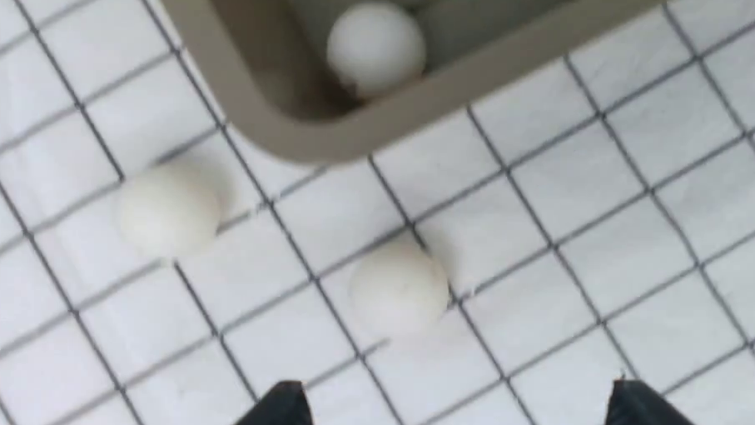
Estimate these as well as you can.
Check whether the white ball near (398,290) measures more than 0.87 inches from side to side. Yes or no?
Yes.

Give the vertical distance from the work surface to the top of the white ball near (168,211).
Its top is 1.3 inches up.

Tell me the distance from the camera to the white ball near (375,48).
The white ball near (375,48) sits about 11.6 inches away.

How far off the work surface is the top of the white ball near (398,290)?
Its top is 1.4 inches up.

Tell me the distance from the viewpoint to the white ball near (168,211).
11.6 inches from the camera.

